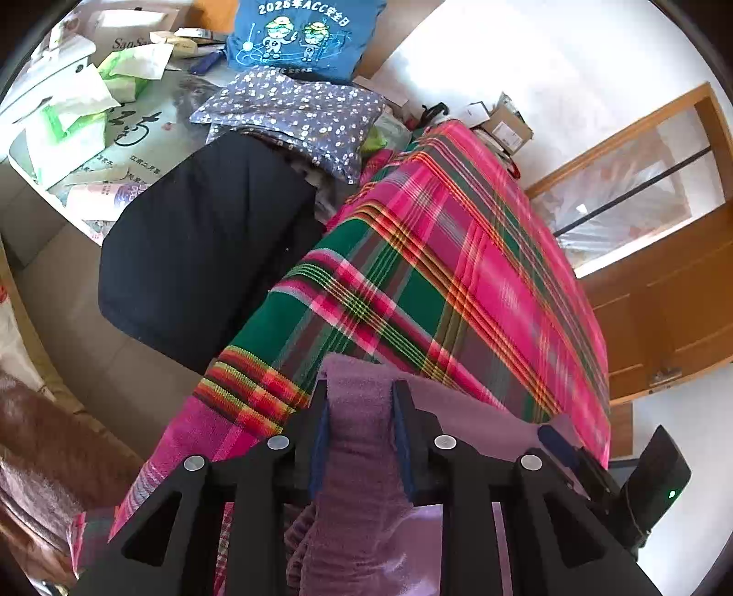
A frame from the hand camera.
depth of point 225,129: 25.8 centimetres
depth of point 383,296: 17.3 centimetres
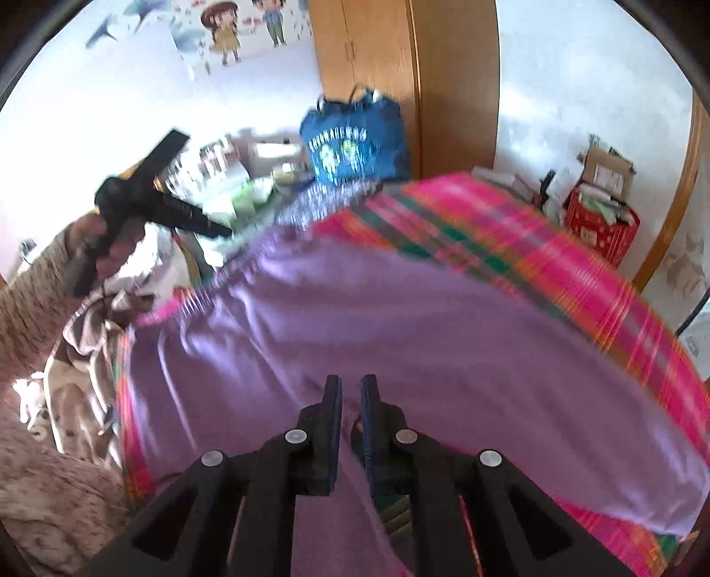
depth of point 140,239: 22.8 centimetres
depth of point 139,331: 30.0 centimetres
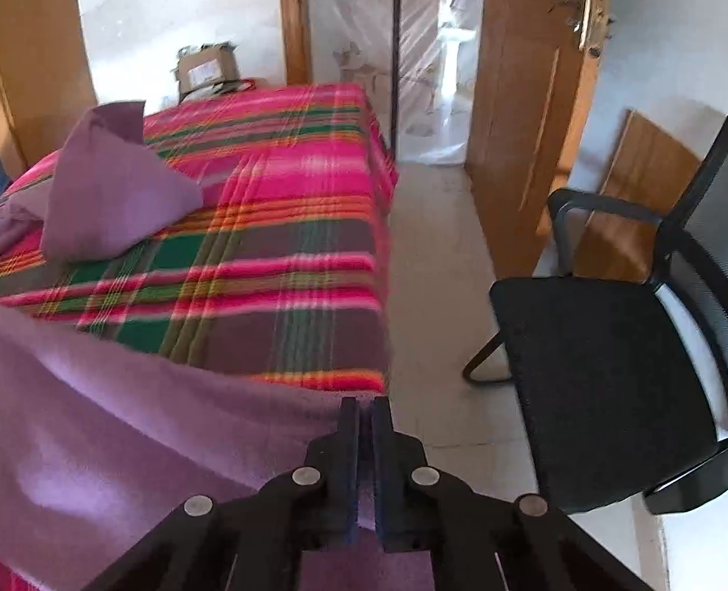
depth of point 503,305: 58.1 centimetres
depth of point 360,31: 126.9 centimetres
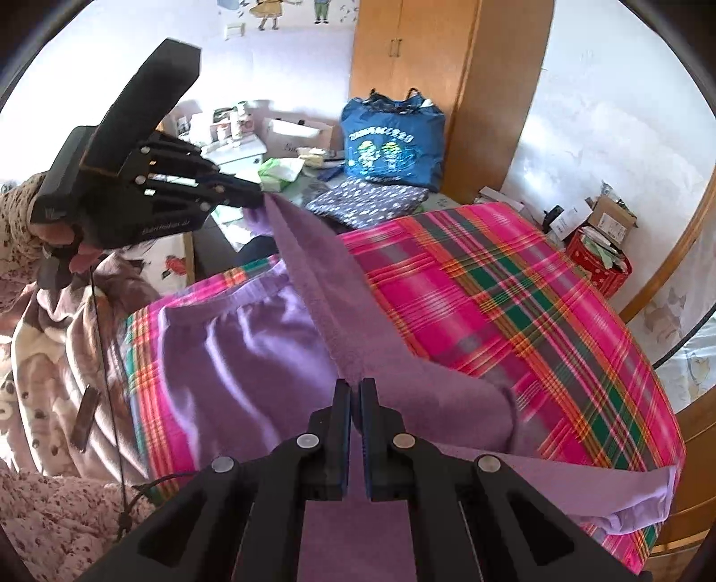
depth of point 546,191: 106.5 centimetres
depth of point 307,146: 118.4 centimetres
